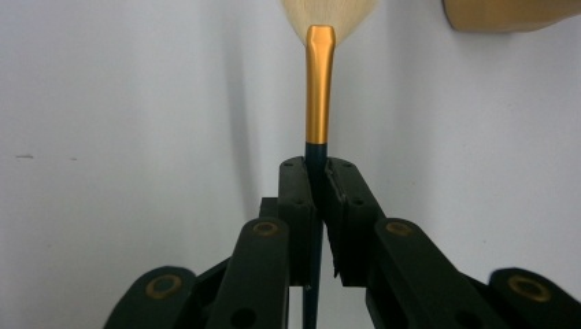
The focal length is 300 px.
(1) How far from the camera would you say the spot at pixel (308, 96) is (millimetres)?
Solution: 78 mm
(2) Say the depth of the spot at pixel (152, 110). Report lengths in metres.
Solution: 0.14 m
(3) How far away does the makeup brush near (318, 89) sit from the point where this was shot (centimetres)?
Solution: 8 cm
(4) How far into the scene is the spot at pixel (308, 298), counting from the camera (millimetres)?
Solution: 100 mm
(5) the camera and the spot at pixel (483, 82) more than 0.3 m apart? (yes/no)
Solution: no
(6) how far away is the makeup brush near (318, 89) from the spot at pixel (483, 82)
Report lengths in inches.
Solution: 6 in
